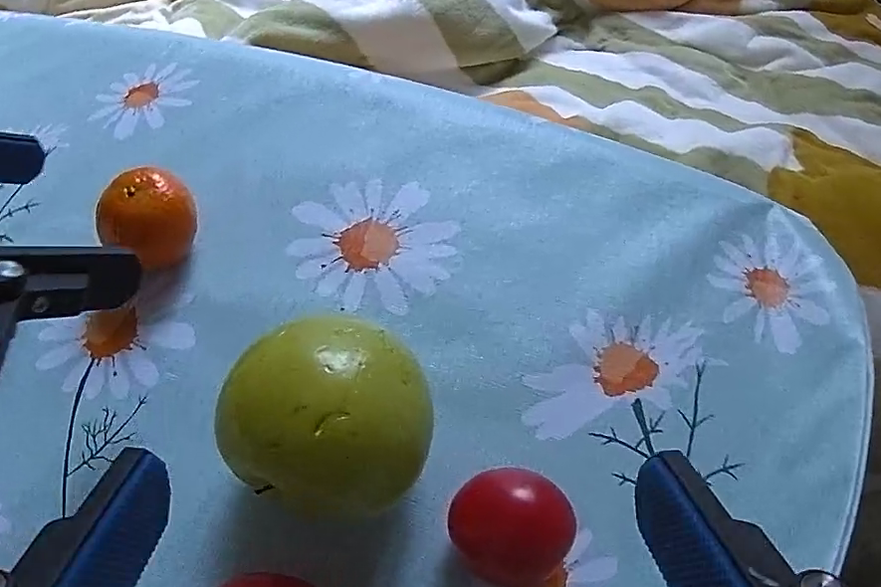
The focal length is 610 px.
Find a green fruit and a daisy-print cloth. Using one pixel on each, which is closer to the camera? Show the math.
Green fruit: at (327, 418), depth ≈ 12.9 cm
Daisy-print cloth: at (592, 300), depth ≈ 20.1 cm
Compare the depths: 12.9 < 20.1
Answer: green fruit
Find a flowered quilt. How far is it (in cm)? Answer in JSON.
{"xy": [586, 0], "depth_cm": 61.6}
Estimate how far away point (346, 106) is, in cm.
25.7
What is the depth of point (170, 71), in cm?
27.7
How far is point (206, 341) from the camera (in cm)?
19.5
